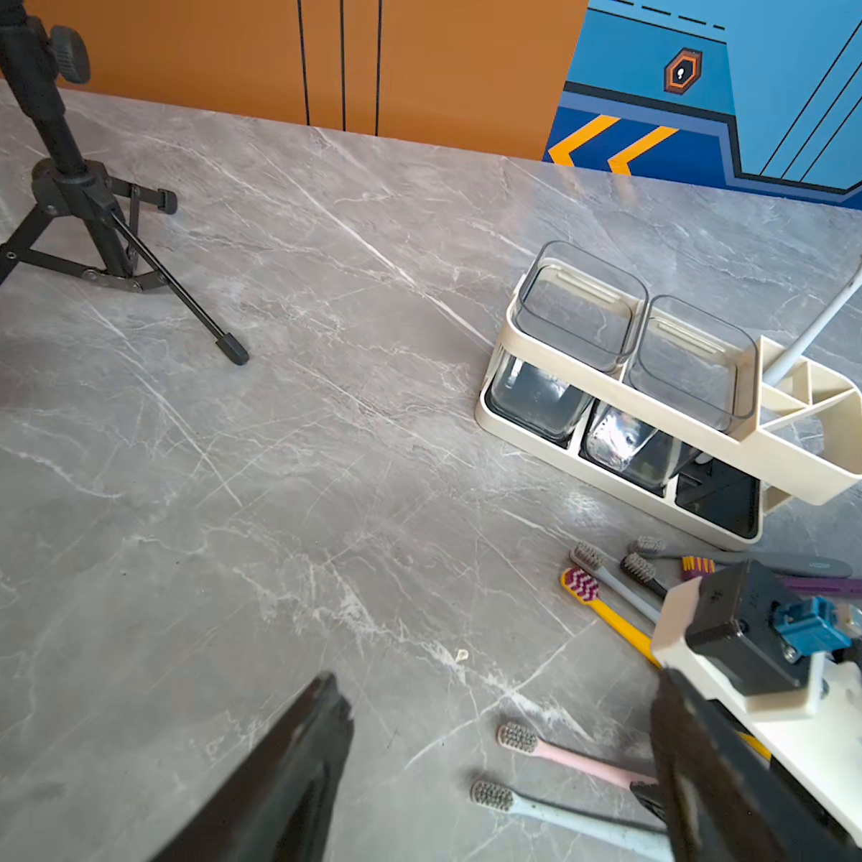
[INFO] true width of the white toothbrush holder: 14 centimetres
[INFO] the white toothbrush holder major axis length: 22 centimetres
[INFO] Distance (the white toothbrush holder at (797, 462), the pink toothbrush at (572, 758)): 20 centimetres
